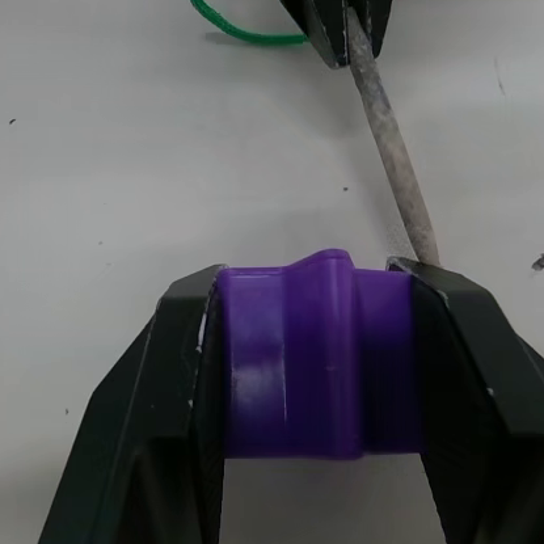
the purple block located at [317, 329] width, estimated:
3 centimeters
